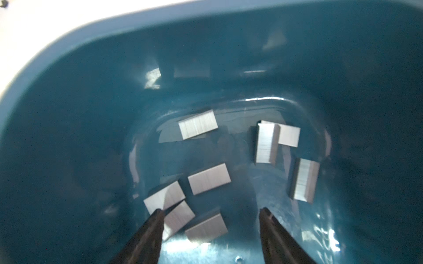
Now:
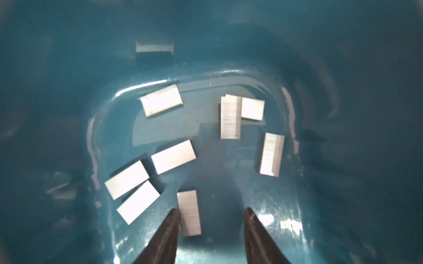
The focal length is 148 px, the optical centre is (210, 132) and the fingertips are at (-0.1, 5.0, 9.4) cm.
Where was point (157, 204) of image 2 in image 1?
[192, 222]
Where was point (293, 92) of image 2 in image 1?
[331, 121]
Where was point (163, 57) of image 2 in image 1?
[200, 82]
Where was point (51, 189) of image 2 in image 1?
[96, 206]
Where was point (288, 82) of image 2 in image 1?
[327, 111]
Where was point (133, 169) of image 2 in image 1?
[170, 188]
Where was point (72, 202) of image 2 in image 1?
[116, 218]
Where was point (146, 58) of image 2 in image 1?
[184, 84]
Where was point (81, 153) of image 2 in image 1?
[124, 173]
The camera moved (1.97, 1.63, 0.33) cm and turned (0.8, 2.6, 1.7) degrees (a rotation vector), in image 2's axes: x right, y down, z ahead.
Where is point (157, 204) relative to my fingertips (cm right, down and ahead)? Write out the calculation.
In image 1: (192, 222)
Lens distortion: small
Corrected for the turn = (192, 222) rotated by (-0.8, -2.6, -1.7) degrees = (188, 226)
Shift in x = 188 - 157 = 31 px
Pixels from centre = 188 - 210 = -22 px
Depth = (focal length · move right - pixels from centre · move ahead) / shift = (148 · 1.97 - (-22) · 0.33) / 31 = (291.56 - (-7.26)) / 31 = 298.82 / 31 = 9.6 cm
Right of the camera ≈ -3.4 cm
Down from the camera ≈ 4.4 cm
Offset = (right, down, depth) - fingertips = (-3.4, 4.4, 9.6) - (-0.1, 5.0, 9.4) = (-3.3, -0.6, 0.2) cm
If I closed now, would that point be between the fingertips? maybe
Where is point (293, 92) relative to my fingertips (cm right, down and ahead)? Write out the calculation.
In image 1: (331, 121)
Lens distortion: small
Corrected for the turn = (331, 121) rotated by (-0.8, -2.6, -1.7) degrees = (320, 120)
Shift in y = 120 - 92 = 28 px
Pixels from centre = 120 - 132 = -12 px
Depth = (focal length · move down - pixels from centre · move ahead) / shift = (148 · 1.63 - (-12) · 0.33) / 28 = (241.24 - (-3.96)) / 28 = 245.2 / 28 = 8.8 cm
Right of the camera ≈ 4.9 cm
Down from the camera ≈ -2.2 cm
Offset = (right, down, depth) - fingertips = (4.9, -2.2, 8.8) - (-0.1, 5.0, 9.4) = (5.0, -7.2, -0.6) cm
If I closed now, would that point be between the fingertips? no
